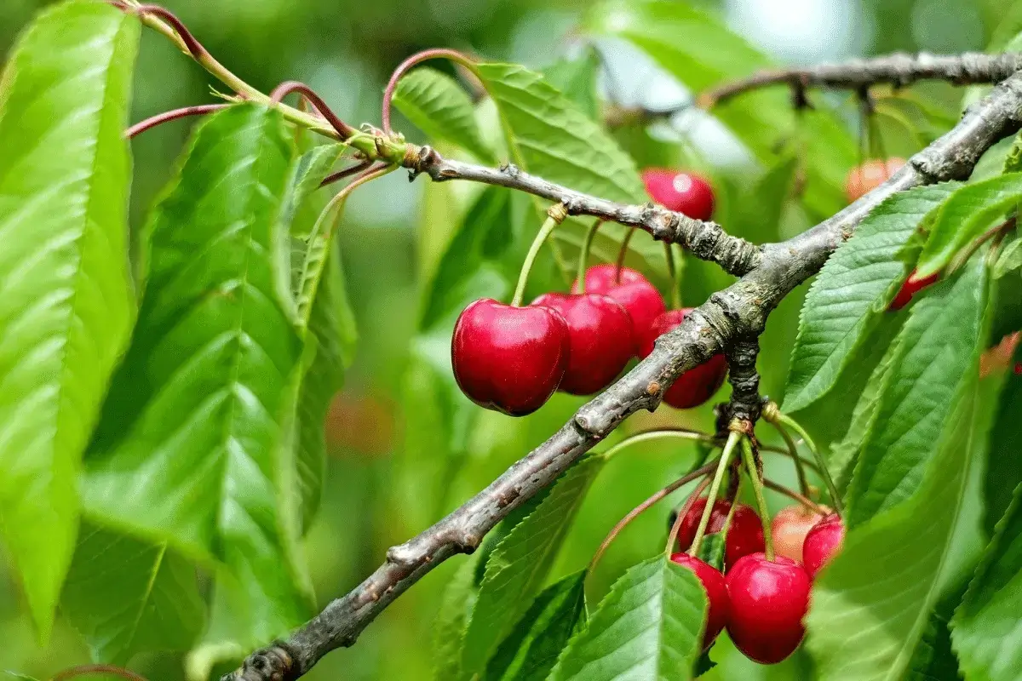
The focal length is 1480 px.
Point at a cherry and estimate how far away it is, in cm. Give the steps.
Location: (509, 355)
Edge pixels: (450, 344), (567, 365)
Size in pixels = √((567 − 450)² + (365 − 344)²) = 119 px
Real size ≈ 2.4 cm
Depth = focal length × real size / size in pixels = 1480 × 2.4 / 119 = 29.8 cm
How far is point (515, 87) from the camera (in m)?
0.347
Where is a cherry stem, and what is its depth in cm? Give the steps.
Location: (714, 489)
Edge pixels: (691, 554), (735, 431)
Size in pixels = √((735 − 691)² + (554 − 431)²) = 131 px
Real size ≈ 2.5 cm
Depth = focal length × real size / size in pixels = 1480 × 2.5 / 131 = 28.2 cm
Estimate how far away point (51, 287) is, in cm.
23.3
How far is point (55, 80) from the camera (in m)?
0.244
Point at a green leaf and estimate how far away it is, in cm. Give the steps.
Location: (213, 382)
Edge pixels: (221, 112), (233, 635)
Size in pixels = √((233 − 221)² + (635 − 112)²) = 523 px
Real size ≈ 8.8 cm
Depth = focal length × real size / size in pixels = 1480 × 8.8 / 523 = 24.9 cm
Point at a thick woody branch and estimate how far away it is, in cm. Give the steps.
Location: (599, 208)
Edge pixels: (410, 153), (760, 257)
Size in pixels = √((760 − 410)² + (257 − 153)²) = 365 px
Real size ≈ 7.5 cm
Depth = focal length × real size / size in pixels = 1480 × 7.5 / 365 = 30.4 cm
